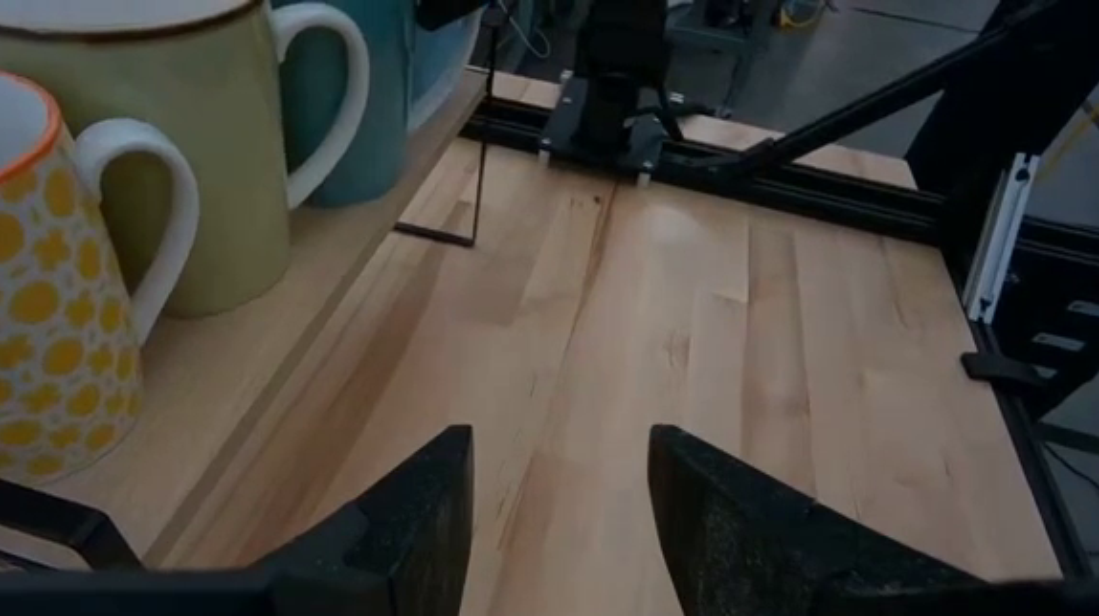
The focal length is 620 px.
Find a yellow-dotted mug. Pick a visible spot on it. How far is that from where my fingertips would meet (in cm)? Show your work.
Where the fingertips would meet: at (571, 458), depth ~ 11.0 cm
Yellow-dotted mug: at (22, 324), depth ~ 15.9 cm
Forward = object depth - fingertip depth = 15.9 - 11.0 = 4.9 cm
Right of the fingertips ~ -13.8 cm
Down from the fingertips ~ -2.6 cm
Total distance = sqrt(forward**2 + right**2 + down**2) = sqrt(4.9**2 + (-13.8)**2 + (-2.6)**2) = 14.9 cm
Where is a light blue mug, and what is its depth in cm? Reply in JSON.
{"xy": [435, 60], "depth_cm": 39.0}
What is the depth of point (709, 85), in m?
3.08
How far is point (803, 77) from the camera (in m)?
3.09
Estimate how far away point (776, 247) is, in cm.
60.1
